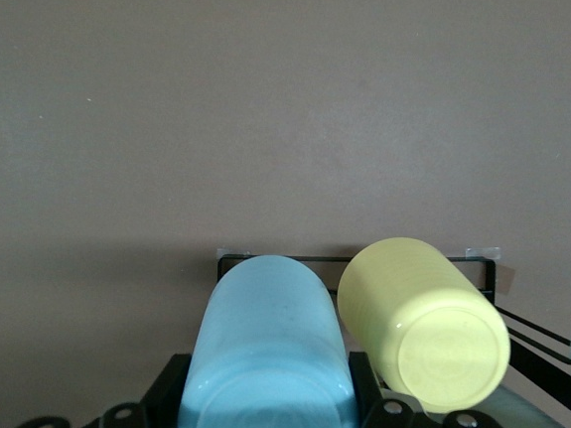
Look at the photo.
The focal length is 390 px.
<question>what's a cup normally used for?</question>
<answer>It's used for holding drinks.</answer>
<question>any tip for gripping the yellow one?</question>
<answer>Grip the sides gently, don't squeeze hard.</answer>
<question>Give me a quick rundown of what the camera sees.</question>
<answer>Two plastic cups, one light blue and one pale yellow, sit at the bottom of the view with their bases toward the camera. Black gripper parts and a black wire frame are around them. Behind is a plain grey-brown surface with a few bits of clear tape.</answer>
<question>Quick one: the blue cup seen at (269,363) or the yellow cup seen at (426,319), which is farther out from the camera?</question>
<answer>the yellow cup</answer>
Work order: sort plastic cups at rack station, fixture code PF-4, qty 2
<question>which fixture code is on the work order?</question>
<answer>PF-4</answer>
